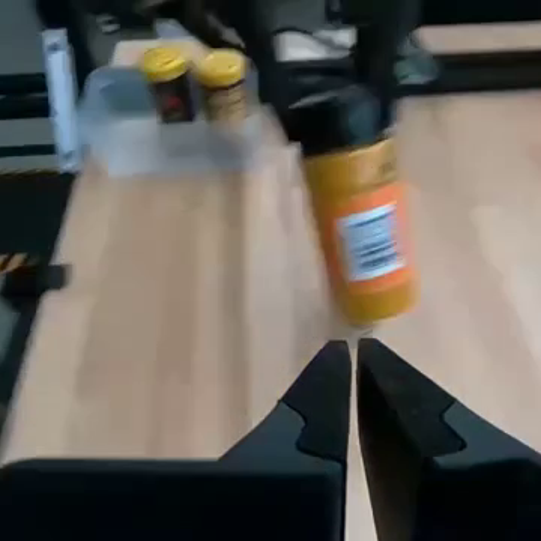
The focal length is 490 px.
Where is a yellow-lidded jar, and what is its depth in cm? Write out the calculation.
Position in the image: (166, 62)
Endpoints: (161, 45), (172, 122)
Size in pixels = √((172 - 161)² + (122 - 45)²) = 78 px
True size ≈ 7.4 cm
Depth = focal length × true size / size in pixels = 490 × 7.4 / 78 = 46.5 cm
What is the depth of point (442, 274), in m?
0.454
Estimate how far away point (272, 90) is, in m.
0.224
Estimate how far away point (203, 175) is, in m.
0.540
